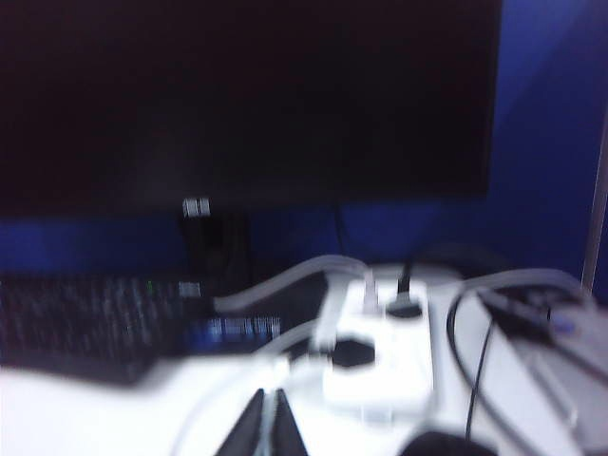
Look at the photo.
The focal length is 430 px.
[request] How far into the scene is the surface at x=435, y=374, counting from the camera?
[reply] 389 millimetres
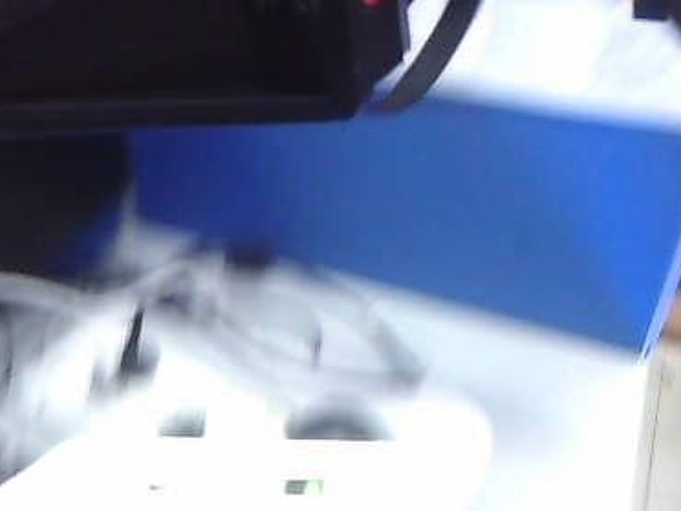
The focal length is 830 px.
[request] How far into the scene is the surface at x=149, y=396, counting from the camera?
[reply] 643 millimetres
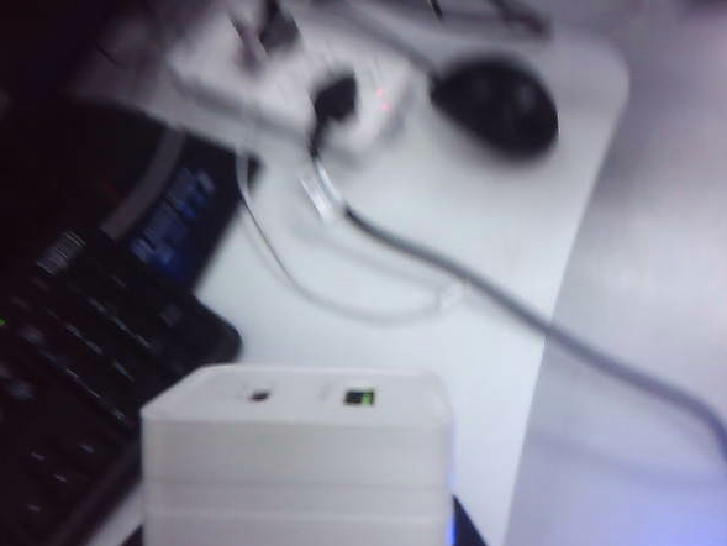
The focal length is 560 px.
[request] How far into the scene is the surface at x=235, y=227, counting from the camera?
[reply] 415 millimetres
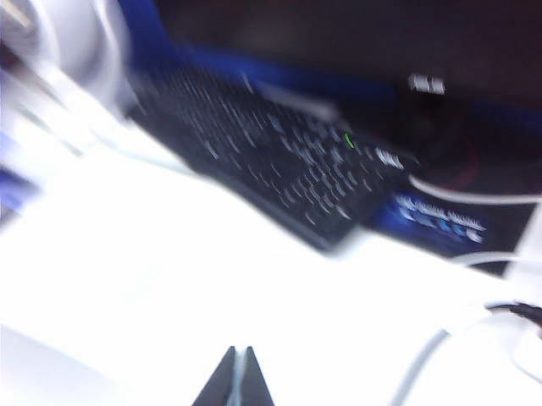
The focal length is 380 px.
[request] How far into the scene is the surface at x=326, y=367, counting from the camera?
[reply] 323 millimetres
